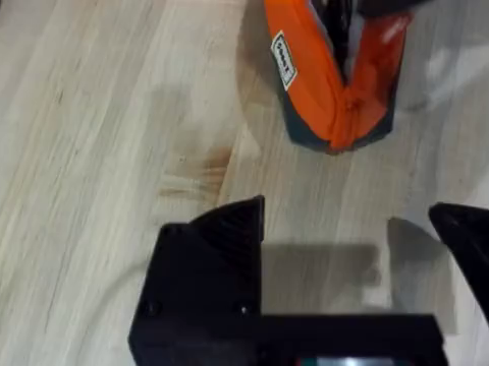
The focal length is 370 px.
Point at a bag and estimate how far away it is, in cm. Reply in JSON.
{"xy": [360, 76], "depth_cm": 22.0}
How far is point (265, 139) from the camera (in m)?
0.293
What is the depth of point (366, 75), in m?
0.221
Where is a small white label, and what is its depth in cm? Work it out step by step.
Position in the image: (280, 49)
Edges: (276, 36), (292, 83)
Span in pixels = sqrt((292 - 276)^2 + (83 - 36)^2) = 50 px
True span ≈ 3.6 cm
Depth = focal length * true span / span in pixels = 370 * 3.6 / 50 = 26.6 cm
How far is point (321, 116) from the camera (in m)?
0.247
